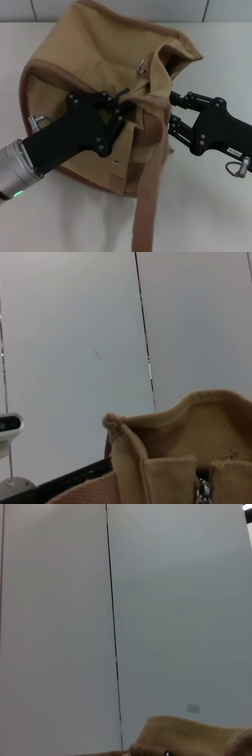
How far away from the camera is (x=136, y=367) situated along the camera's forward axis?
0.914 m

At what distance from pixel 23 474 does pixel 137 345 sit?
0.451 m

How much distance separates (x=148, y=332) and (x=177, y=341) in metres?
0.111

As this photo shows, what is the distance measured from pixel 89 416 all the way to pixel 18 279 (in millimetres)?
388

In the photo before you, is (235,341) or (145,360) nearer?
(235,341)

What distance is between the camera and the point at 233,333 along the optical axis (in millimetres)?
684

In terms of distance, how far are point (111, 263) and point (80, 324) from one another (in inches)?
8.06

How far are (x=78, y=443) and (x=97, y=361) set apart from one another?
221mm

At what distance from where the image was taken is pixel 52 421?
0.805 m

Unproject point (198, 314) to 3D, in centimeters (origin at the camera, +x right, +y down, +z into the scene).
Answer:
(17.4, -15.2, 75.8)

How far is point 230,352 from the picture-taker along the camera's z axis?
69.6 centimetres

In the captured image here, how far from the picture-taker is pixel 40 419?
2.608 ft

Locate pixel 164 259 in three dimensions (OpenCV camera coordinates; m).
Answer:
(0.101, -0.304, 0.822)

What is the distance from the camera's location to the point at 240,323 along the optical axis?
66.9 centimetres

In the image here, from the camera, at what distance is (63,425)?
81.5cm

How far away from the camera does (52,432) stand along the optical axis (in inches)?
31.59

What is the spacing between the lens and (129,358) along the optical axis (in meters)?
0.910

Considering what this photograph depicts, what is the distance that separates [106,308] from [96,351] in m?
0.127

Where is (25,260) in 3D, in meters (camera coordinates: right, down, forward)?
(-0.256, -0.299, 0.829)
